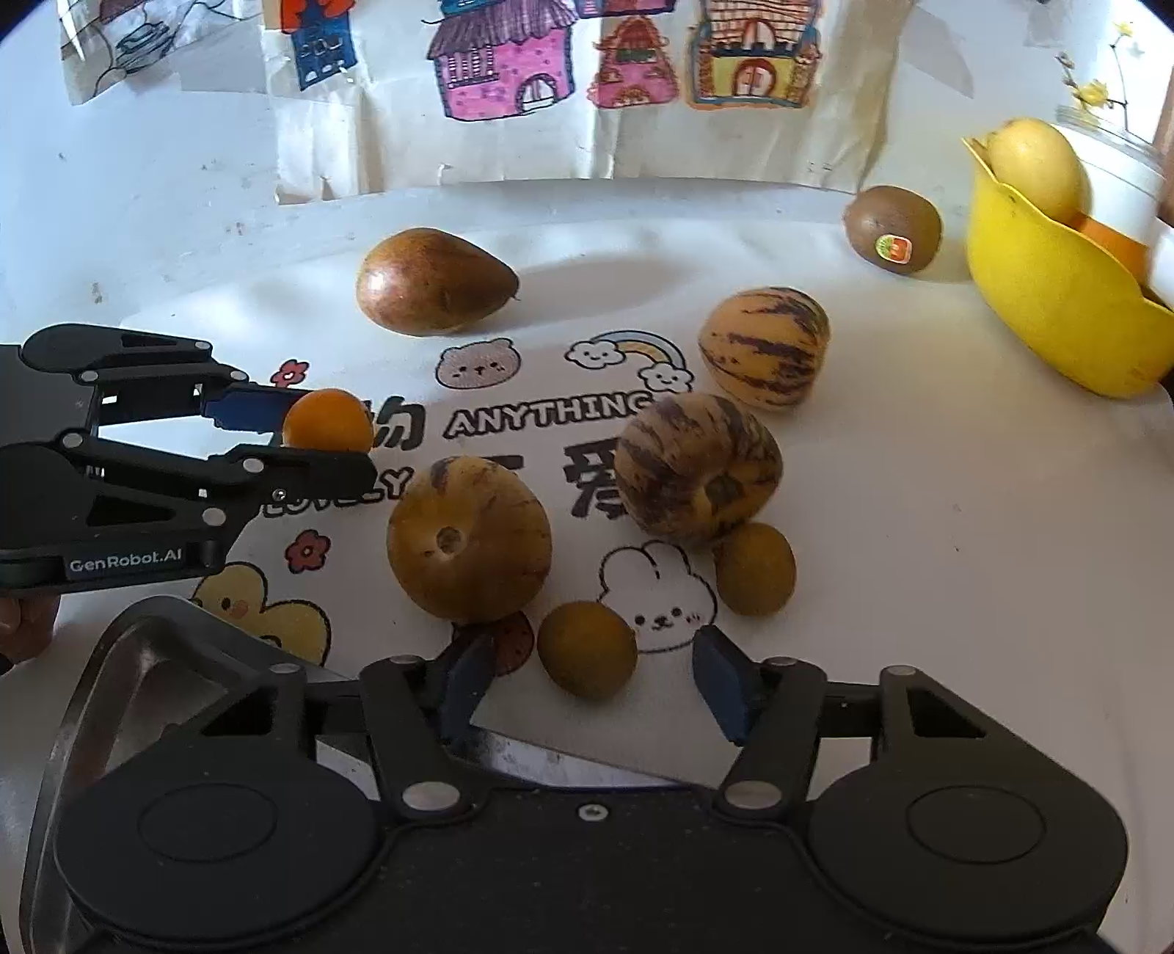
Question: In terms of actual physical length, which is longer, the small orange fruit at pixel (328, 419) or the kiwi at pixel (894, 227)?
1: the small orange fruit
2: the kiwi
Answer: 2

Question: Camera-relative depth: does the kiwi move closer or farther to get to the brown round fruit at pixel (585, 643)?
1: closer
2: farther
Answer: 1

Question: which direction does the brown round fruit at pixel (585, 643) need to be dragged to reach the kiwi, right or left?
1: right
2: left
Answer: 1

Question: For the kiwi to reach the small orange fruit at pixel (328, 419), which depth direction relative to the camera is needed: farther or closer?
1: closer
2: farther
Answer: 1

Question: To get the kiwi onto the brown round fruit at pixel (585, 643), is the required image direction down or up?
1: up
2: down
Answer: 2

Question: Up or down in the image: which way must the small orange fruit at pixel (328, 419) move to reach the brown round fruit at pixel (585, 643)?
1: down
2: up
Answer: 1

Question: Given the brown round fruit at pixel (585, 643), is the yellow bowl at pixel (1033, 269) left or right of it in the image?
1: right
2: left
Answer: 1

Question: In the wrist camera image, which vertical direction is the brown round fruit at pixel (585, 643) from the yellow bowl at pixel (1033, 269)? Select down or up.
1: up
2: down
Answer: 2

